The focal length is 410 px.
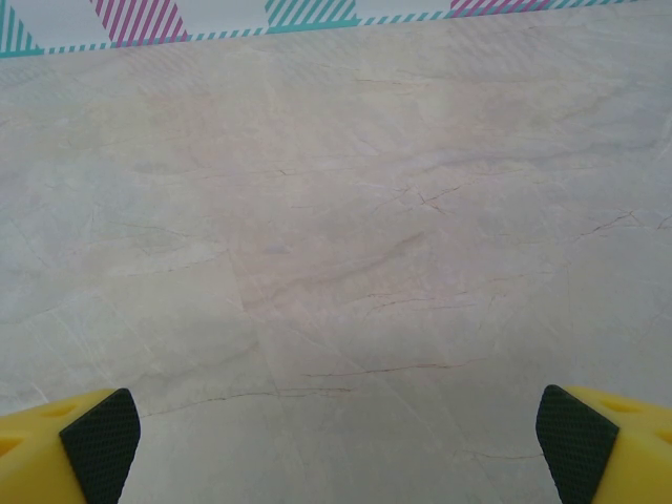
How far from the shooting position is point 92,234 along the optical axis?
0.240 m

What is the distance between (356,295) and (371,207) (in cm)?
5.7

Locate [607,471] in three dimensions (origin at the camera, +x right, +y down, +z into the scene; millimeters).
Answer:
(48, 38, 71)

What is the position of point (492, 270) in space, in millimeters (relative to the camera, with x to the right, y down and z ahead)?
(75, 8, 190)

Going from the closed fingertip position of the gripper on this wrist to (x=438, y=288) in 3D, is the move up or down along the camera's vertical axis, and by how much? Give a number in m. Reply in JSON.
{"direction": "up", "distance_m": 0.019}

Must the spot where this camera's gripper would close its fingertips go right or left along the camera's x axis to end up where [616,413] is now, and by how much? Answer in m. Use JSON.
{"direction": "right", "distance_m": 0.050}

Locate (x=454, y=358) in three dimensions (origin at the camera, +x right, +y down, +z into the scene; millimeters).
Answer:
(50, 43, 167)

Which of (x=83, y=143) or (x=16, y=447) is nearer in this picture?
(x=16, y=447)

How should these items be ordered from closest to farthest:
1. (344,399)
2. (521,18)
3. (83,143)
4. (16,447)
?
(16,447) < (344,399) < (83,143) < (521,18)

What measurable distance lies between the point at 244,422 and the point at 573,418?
0.120m

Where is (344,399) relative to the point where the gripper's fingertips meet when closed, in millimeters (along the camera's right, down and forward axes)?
(4, 22, 69)

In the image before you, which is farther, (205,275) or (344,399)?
(205,275)

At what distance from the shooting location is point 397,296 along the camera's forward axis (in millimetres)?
188

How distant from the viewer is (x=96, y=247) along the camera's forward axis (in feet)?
0.766

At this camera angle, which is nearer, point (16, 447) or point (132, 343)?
point (16, 447)

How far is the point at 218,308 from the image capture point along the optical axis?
19.7 cm

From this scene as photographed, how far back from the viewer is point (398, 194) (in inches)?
8.99

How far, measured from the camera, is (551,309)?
0.175 meters

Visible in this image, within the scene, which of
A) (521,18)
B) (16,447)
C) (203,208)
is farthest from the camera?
(521,18)

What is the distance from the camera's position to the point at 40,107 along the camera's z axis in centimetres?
35.0

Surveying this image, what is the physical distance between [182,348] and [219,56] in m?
0.284

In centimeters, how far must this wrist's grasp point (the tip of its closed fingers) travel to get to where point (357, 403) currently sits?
7.2

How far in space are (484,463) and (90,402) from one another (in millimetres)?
126

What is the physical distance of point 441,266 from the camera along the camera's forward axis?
195 mm

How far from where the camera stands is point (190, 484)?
150 millimetres

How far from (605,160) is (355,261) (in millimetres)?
151

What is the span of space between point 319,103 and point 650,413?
0.270m
